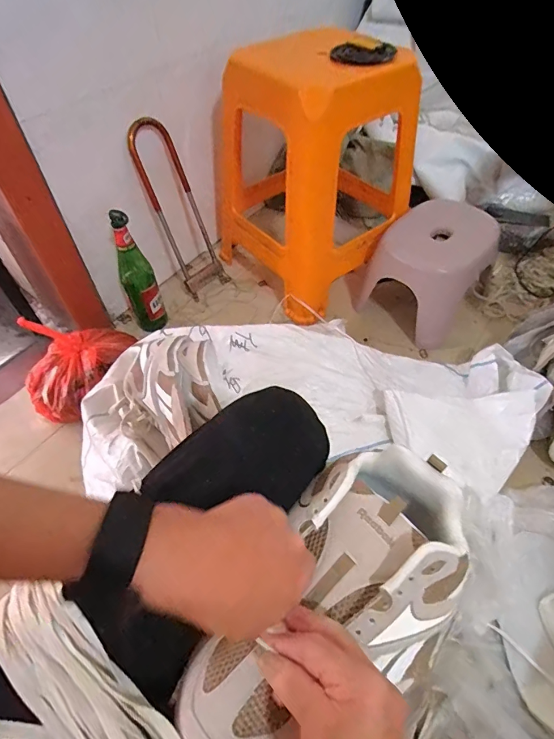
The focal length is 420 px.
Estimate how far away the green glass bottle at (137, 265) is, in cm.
88.5
